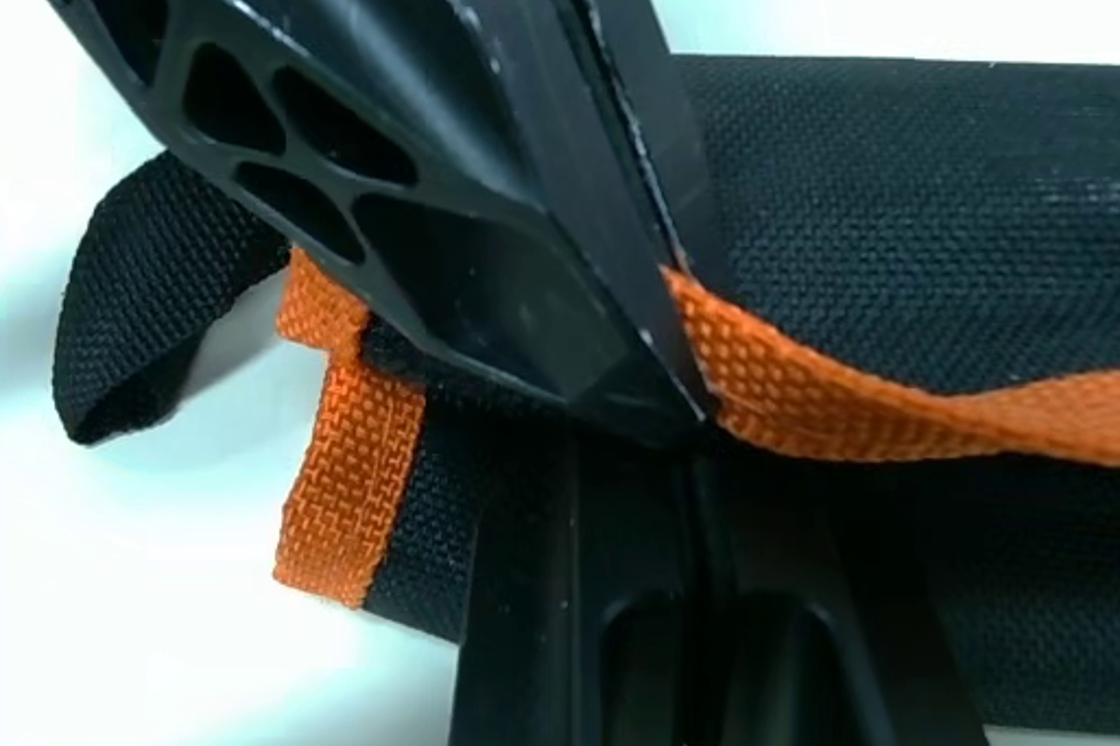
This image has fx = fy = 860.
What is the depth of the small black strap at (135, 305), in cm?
9.6
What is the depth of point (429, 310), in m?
0.064
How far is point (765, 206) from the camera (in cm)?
8.2
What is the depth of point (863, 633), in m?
0.058
